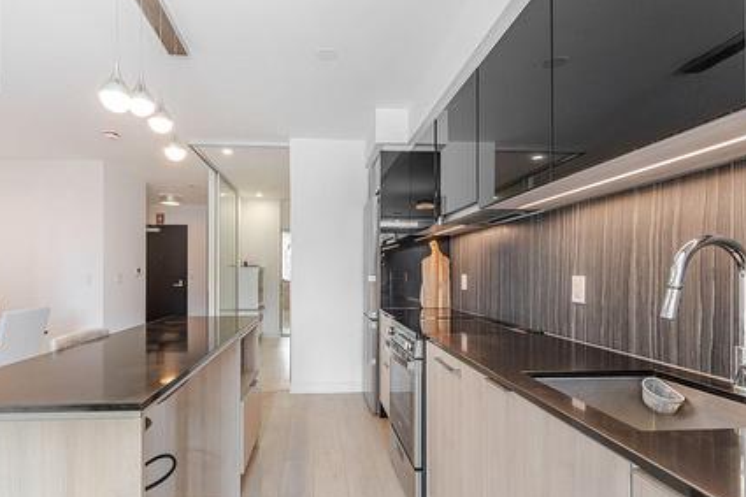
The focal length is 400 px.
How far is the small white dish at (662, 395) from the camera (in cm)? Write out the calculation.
Edges: (640, 382), (679, 409)
Actual size: about 13.0 cm
Size in the image = sqrt((679 - 640)^2 + (409 - 382)^2) = 47 px
Depth = focal length * actual size / size in the image = 400 * 13.0 / 47 = 110.6 cm
